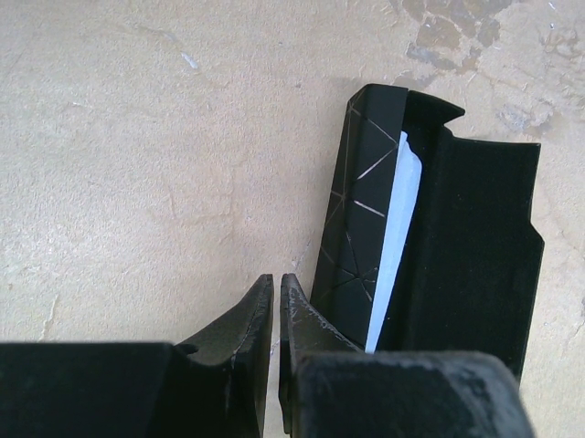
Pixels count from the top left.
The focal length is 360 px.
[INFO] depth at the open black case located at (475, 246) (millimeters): 190
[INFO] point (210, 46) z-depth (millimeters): 168
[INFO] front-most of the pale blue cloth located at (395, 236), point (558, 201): pale blue cloth located at (395, 236)
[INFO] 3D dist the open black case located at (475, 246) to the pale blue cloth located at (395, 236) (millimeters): 44
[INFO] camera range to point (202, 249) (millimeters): 167
